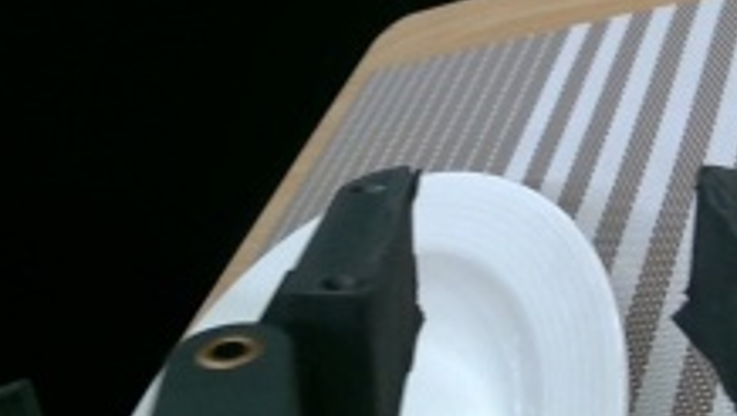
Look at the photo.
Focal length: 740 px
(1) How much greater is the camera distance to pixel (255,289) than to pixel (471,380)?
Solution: I'd say 62 mm.
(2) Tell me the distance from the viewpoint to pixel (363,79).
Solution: About 458 mm from the camera.
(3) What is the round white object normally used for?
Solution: Eating
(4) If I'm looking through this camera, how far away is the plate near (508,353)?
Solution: Looks like 234 mm.
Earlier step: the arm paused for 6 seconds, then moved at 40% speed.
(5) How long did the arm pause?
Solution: The arm paused for 6 seconds.
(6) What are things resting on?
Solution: A striped mat on a wooden table
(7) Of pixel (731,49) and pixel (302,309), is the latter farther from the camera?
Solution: No
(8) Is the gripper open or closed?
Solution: It is open
